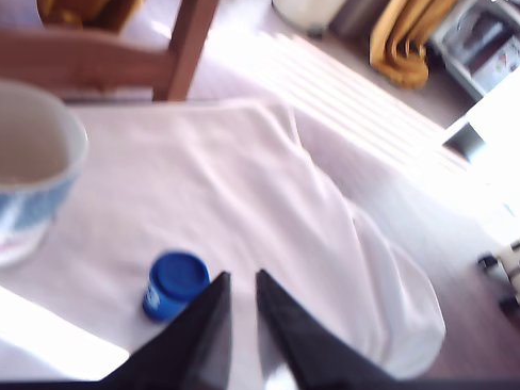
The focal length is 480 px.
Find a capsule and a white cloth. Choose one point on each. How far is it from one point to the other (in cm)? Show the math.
Capsule: at (174, 285), depth: about 28.2 cm
White cloth: at (230, 195), depth: about 40.9 cm
Offset in the image plane: about 5.8 cm
Depth offset = 40.9 - 28.2 = 12.7 cm
Distance = sqrt(offset in the image plane^2 + depth offset^2) = sqrt(5.8^2 + 12.7^2) = 14.0 cm
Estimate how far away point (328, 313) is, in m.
0.37
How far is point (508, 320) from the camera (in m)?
1.54
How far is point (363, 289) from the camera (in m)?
0.40
